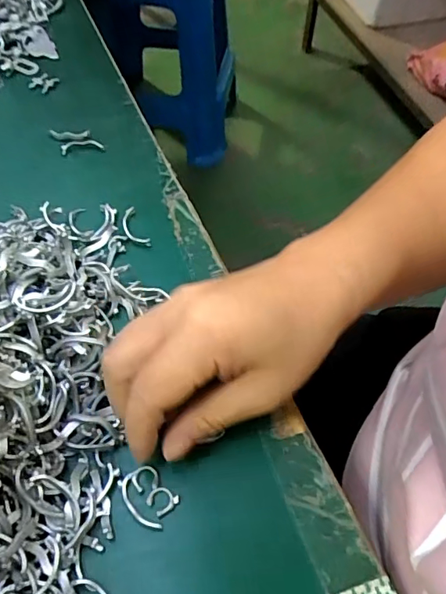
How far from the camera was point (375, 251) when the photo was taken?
253 millimetres

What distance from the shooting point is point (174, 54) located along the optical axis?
175.3 centimetres

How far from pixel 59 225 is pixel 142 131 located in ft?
0.40

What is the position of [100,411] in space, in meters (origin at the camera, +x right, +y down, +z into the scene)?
(-0.066, 0.062, 0.261)

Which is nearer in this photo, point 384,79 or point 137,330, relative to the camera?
point 137,330

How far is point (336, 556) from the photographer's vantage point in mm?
229

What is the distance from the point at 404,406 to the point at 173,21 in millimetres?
1561

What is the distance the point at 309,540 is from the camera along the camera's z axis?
234 millimetres

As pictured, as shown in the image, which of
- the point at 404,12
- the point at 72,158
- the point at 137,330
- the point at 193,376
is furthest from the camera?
the point at 404,12

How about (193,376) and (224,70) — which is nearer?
(193,376)

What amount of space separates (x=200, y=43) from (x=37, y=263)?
1.25 metres

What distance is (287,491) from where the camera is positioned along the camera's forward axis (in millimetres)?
247

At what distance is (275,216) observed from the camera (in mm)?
1478

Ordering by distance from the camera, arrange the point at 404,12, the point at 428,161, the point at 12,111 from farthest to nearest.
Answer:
the point at 404,12 → the point at 12,111 → the point at 428,161

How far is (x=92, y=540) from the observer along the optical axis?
0.23 m

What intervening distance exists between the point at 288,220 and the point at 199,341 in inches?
50.88

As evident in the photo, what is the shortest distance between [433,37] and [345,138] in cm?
33.3

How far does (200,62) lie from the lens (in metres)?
1.42

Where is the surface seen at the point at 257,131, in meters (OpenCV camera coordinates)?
(0.102, -0.500, 1.574)

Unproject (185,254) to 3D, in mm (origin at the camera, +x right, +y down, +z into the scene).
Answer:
(-25, -28, 341)

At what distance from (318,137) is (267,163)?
0.21m

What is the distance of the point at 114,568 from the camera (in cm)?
22.2

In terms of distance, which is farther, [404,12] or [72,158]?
[404,12]
